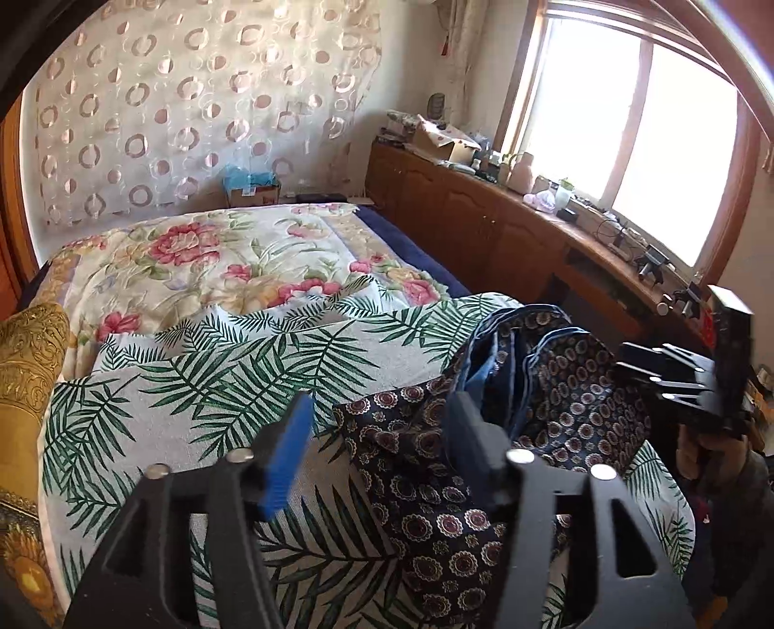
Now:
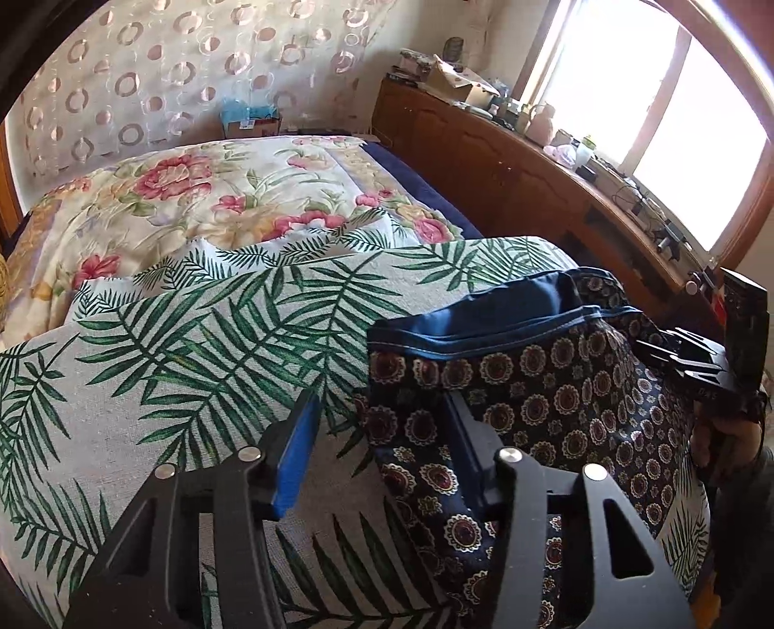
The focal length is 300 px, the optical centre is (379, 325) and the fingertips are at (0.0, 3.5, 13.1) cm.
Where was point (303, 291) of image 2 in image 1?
[299, 350]
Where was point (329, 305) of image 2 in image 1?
[316, 359]
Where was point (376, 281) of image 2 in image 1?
[349, 342]
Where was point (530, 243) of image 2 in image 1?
[484, 299]
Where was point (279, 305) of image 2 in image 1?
[283, 360]
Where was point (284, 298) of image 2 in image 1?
[286, 355]
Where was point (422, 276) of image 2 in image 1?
[383, 336]
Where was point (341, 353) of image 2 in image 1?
[324, 390]
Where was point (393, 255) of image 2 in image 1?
[363, 322]
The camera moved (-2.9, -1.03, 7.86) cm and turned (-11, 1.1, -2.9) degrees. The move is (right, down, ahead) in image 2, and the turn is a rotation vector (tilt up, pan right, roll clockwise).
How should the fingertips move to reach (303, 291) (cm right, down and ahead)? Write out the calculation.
In image 1: (299, 350)
Lens distortion: too large to triangulate
Depth by eye ~ 16.3 cm
Right of the camera ~ -4.3 cm
Down from the camera ~ -1.9 cm
Offset = (right, down, depth) - fingertips = (-4.3, -1.9, 16.3) - (0.0, 3.5, 13.1) = (-4.3, -5.4, 3.2) cm
Would the fingertips close on that exact spot? no
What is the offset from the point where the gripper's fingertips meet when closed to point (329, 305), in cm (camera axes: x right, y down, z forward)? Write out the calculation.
In image 1: (316, 359)
Lens distortion: too large to triangulate
Depth by eye ~ 16.2 cm
Right of the camera = (x - centre x) * depth / focal length = (329 - 379) * 16.2 / 300 = -2.7 cm
Down from the camera = (y - centre y) * depth / focal length = (305 - 325) * 16.2 / 300 = -1.1 cm
Offset = (right, down, depth) - fingertips = (-2.7, -1.1, 16.2) - (0.0, 3.5, 13.1) = (-2.7, -4.6, 3.1) cm
Would the fingertips close on that exact spot? no
